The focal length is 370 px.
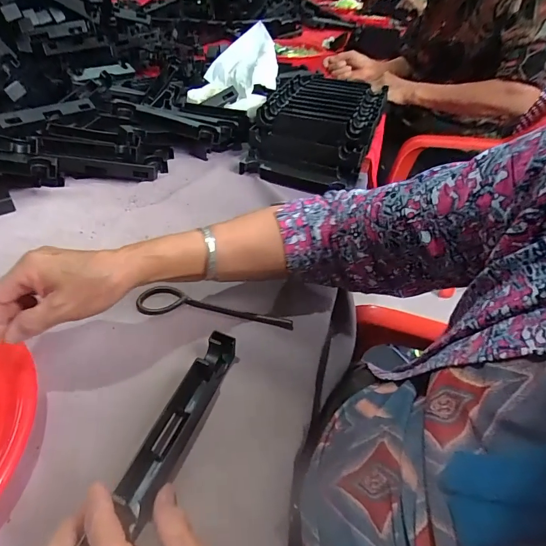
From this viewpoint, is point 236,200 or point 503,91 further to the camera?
point 503,91

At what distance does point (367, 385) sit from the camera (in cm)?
45.2

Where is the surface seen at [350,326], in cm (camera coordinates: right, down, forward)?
(8.6, 6.1, 45.1)

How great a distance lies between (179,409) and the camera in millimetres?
327

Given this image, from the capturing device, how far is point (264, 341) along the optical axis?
39.9 centimetres

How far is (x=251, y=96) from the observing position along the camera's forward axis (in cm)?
79.6

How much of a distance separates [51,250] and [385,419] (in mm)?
316

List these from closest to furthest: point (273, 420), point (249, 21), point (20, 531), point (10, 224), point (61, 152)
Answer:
1. point (20, 531)
2. point (273, 420)
3. point (10, 224)
4. point (61, 152)
5. point (249, 21)

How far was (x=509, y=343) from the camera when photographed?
250 millimetres

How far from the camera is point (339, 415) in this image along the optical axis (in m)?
0.409

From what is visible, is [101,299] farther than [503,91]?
No

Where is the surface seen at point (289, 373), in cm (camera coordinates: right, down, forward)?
(1.3, 10.1, 38.5)

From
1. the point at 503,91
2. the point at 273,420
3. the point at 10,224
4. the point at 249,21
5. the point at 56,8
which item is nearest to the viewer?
the point at 273,420

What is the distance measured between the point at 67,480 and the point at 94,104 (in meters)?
0.676

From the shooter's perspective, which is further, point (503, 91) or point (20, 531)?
point (503, 91)

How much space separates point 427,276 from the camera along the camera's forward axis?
0.359 m

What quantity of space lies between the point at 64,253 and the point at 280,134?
0.458m

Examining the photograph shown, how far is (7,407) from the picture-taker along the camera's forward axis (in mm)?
293

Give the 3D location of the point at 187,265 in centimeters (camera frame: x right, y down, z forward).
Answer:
(-8.1, -0.8, 33.4)

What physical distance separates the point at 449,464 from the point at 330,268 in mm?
200

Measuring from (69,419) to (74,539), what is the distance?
0.105 m

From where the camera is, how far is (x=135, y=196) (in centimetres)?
56.6

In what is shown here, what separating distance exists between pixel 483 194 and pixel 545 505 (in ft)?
0.606
